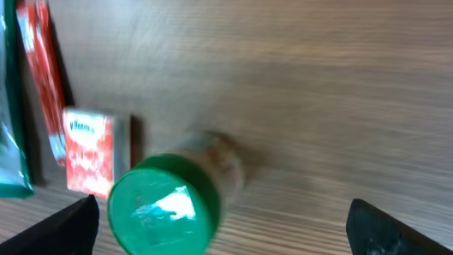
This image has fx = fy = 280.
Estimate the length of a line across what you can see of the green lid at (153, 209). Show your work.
Physical size ≈ 6.7 cm
Edge pixels: (108, 209), (219, 209)
Size in pixels = 219 - 108 = 111 px
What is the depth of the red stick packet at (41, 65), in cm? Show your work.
Physical size ≈ 15.8 cm
Edge pixels: (30, 0), (60, 165)
Size in pixels = √((60 - 30)² + (165 - 0)²) = 168 px
Distance = focal length · physical size / size in pixels = 280 · 15.8 / 168 = 26.3 cm
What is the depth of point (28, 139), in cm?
28.9
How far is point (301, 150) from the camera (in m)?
0.21
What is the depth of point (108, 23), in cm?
23.6
